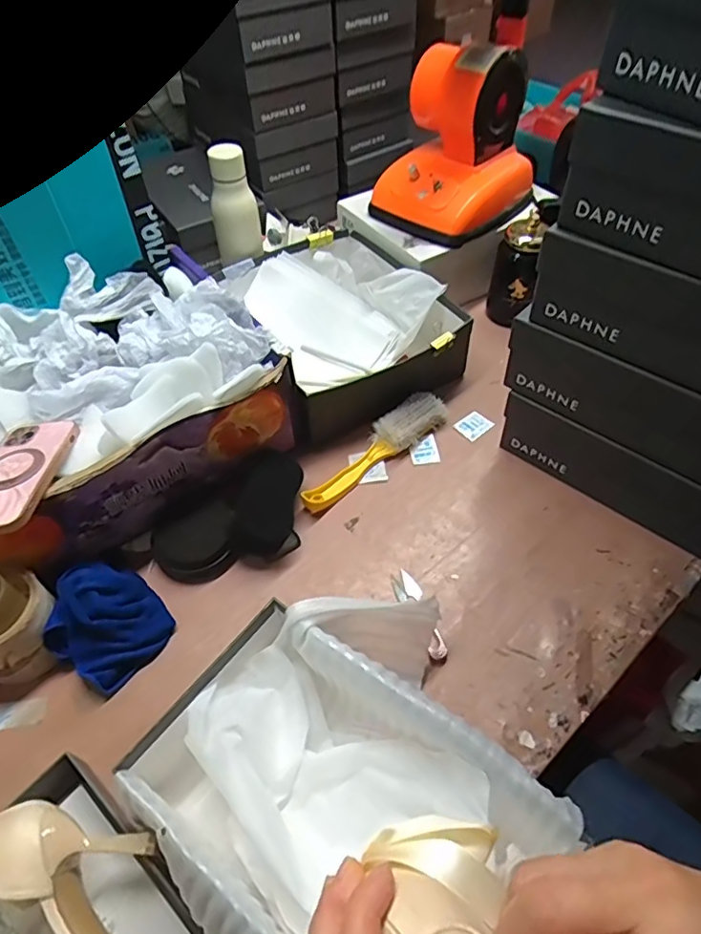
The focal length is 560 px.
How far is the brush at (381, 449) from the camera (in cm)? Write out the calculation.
Edge pixels: (301, 503), (441, 400)
Real span across the line of sight ~ 21.9 cm
Span in the image = sqrt((441 - 301)**2 + (503 - 400)**2) = 174 px
Depth = focal length * real span / span in the image = 560 * 21.9 / 174 = 70.5 cm
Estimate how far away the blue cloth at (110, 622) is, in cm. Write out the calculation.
Edge pixels: (59, 576), (147, 665)
Real span across the line of sight ~ 12.5 cm
Span in the image = sqrt((147 - 59)**2 + (665 - 576)**2) = 125 px
Depth = focal length * real span / span in the image = 560 * 12.5 / 125 = 56.0 cm
